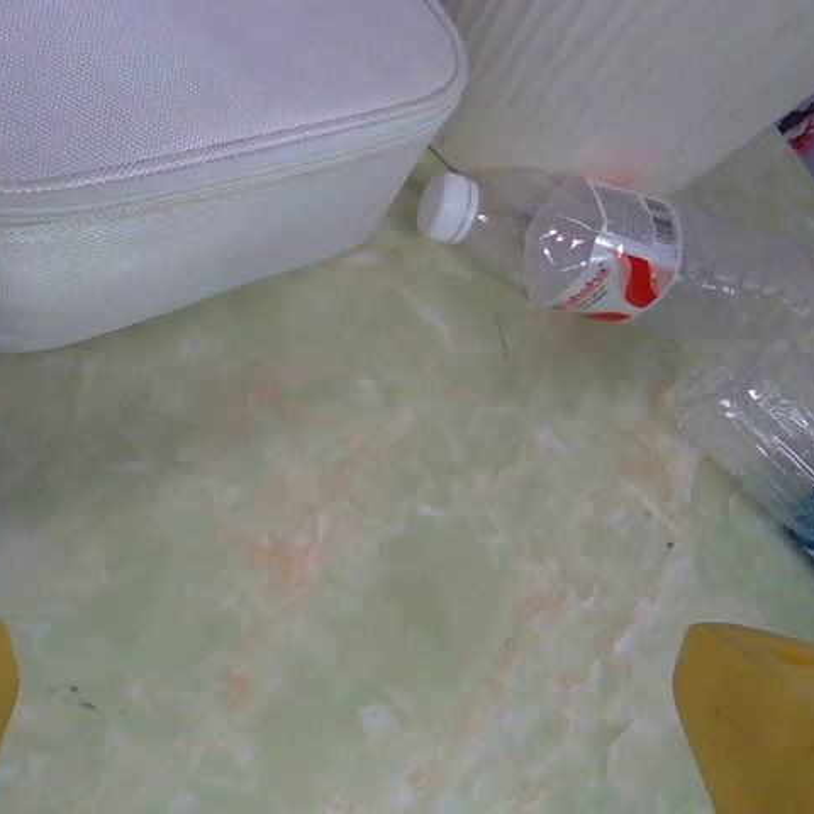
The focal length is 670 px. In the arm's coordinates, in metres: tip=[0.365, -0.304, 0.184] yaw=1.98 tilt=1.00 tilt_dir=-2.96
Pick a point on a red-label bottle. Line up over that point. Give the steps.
Red-label bottle: at (604, 260)
Where the gripper would land: (188, 681)
Offset right in the image: about 0.167 m
Offset up in the image: about 0.187 m
Image right, in the arm's axes = (cos(yaw), sin(yaw)) = (cos(1.98), sin(1.98)) = (-0.398, 0.917)
Image up, in the arm's axes = (-sin(yaw), cos(yaw)) = (-0.917, -0.398)
Move = offset right * image right + offset up * image up = 0.167 * (-0.398, 0.917) + 0.187 * (-0.917, -0.398) = (-0.238, 0.079) m
Goal = tip + move = (0.365, -0.304) + (-0.238, 0.079) = (0.127, -0.225) m
Length of the move = sqrt((-0.238)^2 + 0.079^2) = 0.251 m
Already lined up (within 0.02 m)? 0.251 >= 0.02, so no
